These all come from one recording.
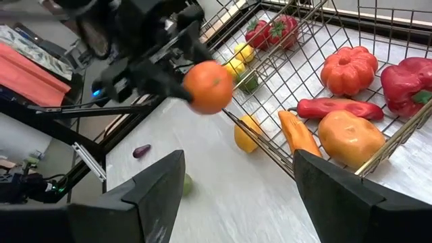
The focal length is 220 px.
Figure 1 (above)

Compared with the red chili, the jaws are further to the left in the image.
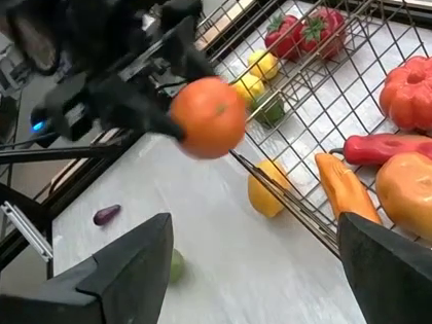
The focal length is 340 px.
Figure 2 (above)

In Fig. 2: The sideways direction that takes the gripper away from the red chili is left.
